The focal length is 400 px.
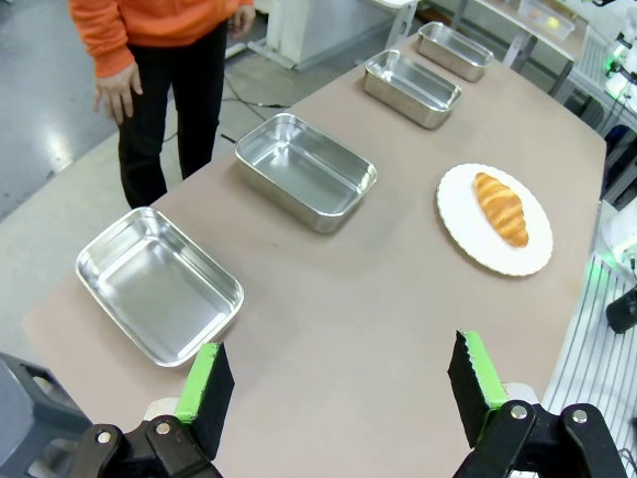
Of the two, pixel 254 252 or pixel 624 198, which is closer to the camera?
pixel 254 252

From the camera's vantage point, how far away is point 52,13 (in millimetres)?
2362

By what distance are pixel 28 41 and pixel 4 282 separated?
2.051 meters

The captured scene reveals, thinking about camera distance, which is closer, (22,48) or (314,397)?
(314,397)

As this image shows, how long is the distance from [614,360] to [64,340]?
1.012 meters

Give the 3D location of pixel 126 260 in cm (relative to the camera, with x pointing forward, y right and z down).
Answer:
(46.9, -24.4, 2.8)

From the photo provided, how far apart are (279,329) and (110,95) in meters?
0.606

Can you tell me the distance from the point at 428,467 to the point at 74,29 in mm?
3216

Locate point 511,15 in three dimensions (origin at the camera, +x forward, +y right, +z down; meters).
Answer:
(1.297, 0.777, -0.894)

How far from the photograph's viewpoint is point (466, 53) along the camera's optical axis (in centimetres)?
91.1

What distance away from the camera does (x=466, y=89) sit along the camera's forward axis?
2.737 feet

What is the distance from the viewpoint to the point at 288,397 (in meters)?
0.422

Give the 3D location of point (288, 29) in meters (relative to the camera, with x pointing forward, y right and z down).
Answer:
(2.140, -0.174, -1.244)

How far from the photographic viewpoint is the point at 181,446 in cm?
8.3

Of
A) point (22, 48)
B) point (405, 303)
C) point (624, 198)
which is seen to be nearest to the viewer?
point (405, 303)

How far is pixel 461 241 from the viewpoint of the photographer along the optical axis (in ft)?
1.867

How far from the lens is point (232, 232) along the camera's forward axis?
1.724 ft

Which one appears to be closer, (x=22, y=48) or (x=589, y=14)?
(x=589, y=14)

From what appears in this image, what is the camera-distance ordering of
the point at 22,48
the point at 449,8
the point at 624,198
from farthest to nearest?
the point at 449,8 > the point at 22,48 > the point at 624,198

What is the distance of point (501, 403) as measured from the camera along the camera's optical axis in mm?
95

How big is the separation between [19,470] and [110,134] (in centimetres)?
159.3

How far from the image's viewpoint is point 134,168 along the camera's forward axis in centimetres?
113.7

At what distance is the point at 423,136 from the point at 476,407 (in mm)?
665
